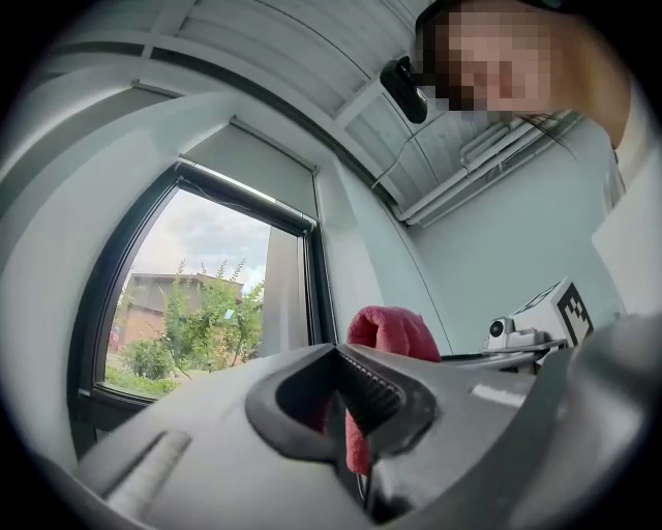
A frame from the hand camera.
### Of point 234,300 and point 352,183, is the latter farther from the camera? Yes or no?
no

### ok so point 323,195 and point 303,284, which one is further away from the camera in this shot
point 323,195

### Looking at this photo, what's the depth of point 295,387?
0.065 m

### Tell me the distance between the camera and point 429,166.
1.530 m

